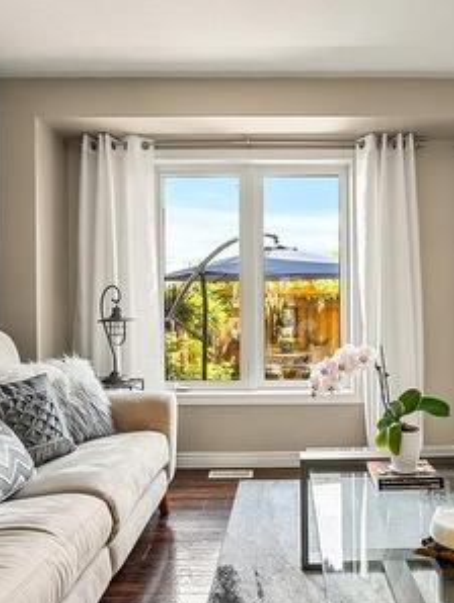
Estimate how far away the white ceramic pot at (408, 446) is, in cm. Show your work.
Opposite edges: (414, 426), (401, 473)
True size ≈ 19.0 cm
Apparent size = sqrt((414 - 401)^2 + (473 - 426)^2) = 49 px
Focal length ≈ 680 px
Depth = focal length * true size / apparent size = 680 * 19.0 / 49 = 263.7 cm
